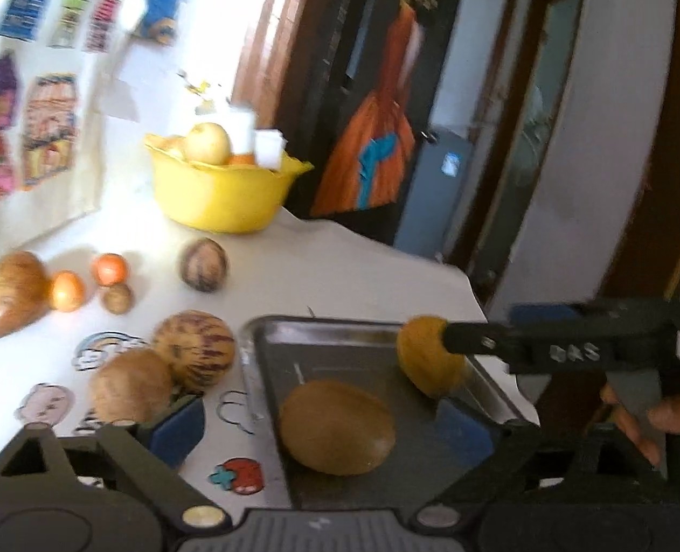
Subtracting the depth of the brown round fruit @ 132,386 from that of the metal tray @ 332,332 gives 16.1 cm.
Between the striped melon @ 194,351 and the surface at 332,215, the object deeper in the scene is the surface at 332,215.
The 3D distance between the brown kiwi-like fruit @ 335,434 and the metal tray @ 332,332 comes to 14.5 cm.
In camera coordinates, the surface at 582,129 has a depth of 119.6 cm.
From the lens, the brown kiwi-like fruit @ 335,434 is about 19.1 cm away.
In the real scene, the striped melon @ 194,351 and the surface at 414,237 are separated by 187.6 cm, point to point.
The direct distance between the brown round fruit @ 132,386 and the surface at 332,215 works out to 90.4 cm.
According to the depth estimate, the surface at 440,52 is 124.1 cm from the camera.
